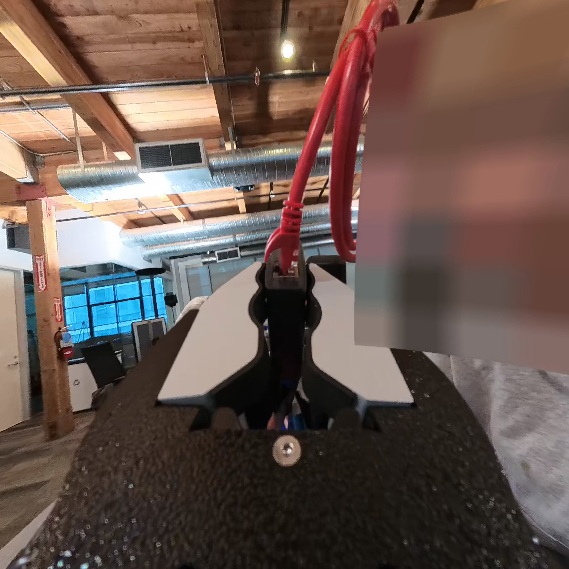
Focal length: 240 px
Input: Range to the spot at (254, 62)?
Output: 2.37 m.
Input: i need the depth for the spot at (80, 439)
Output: Around 2.61 m.
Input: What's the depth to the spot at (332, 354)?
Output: 0.08 m, roughly.
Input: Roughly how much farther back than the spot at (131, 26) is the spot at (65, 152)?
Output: My estimate is 1.13 m.
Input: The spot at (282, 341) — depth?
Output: 0.12 m or so.
